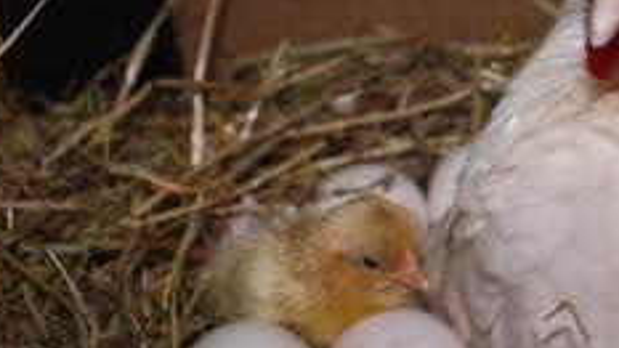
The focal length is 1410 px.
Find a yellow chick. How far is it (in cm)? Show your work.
Pixel: (320, 269)
Opposite edges: (205, 296), (418, 245)
Apparent size = √((418 − 205)² + (296 − 245)²) = 219 px
Physical size ≈ 6.7 cm
Depth = focal length × physical size ÷ apparent size = 1410 × 6.7 ÷ 219 = 43.1 cm
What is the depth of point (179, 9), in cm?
53.4
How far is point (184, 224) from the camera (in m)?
0.477
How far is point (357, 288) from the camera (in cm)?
43.3
